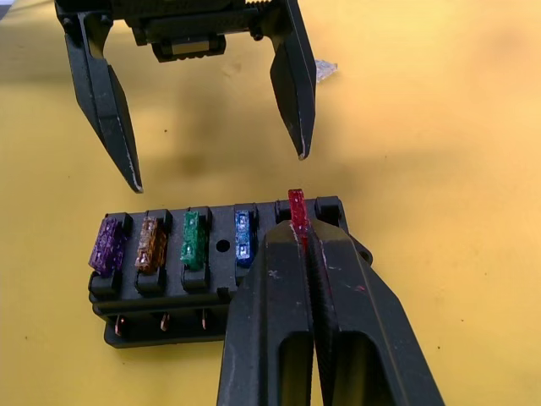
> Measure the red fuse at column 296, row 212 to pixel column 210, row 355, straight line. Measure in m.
I'd say 0.071 meters.
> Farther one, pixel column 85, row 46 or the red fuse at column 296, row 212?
Pixel column 85, row 46 is further.
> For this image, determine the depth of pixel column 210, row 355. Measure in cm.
The camera is 13.4 centimeters from pixel column 210, row 355.
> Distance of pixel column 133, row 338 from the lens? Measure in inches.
It's about 5.2 inches away.
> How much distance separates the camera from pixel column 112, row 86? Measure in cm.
Approximately 13.9 centimeters.
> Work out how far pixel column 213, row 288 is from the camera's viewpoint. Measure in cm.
I'd estimate 12.5 centimeters.
